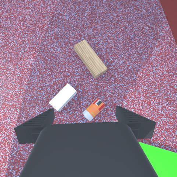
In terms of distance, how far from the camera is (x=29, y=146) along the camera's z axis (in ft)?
0.798

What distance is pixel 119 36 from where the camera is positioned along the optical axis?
1.072 feet

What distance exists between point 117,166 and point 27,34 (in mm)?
375

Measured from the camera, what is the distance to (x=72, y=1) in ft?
1.155

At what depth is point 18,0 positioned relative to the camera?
1.130ft

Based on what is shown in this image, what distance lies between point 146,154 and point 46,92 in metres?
0.273

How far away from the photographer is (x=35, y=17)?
1.087ft

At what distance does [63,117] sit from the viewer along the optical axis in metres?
0.262

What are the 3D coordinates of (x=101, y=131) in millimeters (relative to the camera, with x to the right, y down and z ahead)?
(13, 43, 109)

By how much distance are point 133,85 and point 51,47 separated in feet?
0.815

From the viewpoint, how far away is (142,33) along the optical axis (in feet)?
1.093

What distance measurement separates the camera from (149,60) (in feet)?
1.020

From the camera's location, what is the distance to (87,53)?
0.927 feet

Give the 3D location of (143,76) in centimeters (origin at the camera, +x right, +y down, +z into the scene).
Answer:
(14.6, -3.2, 29.8)

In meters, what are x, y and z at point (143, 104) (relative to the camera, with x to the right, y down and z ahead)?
(0.136, 0.040, 0.279)
